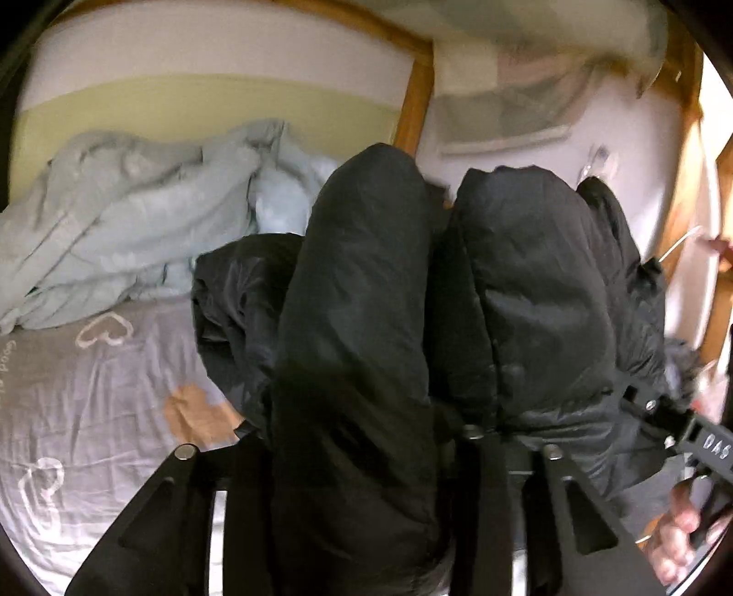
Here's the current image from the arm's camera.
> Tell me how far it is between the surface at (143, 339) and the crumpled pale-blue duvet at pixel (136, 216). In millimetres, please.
230 millimetres
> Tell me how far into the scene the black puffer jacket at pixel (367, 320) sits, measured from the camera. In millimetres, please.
88 millimetres
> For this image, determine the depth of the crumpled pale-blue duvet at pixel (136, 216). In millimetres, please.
367 millimetres
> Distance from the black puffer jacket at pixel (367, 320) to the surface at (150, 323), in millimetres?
567 millimetres
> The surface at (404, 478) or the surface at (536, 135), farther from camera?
the surface at (536, 135)
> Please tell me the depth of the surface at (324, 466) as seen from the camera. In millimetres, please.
63 millimetres
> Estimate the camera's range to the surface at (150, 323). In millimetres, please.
450 millimetres
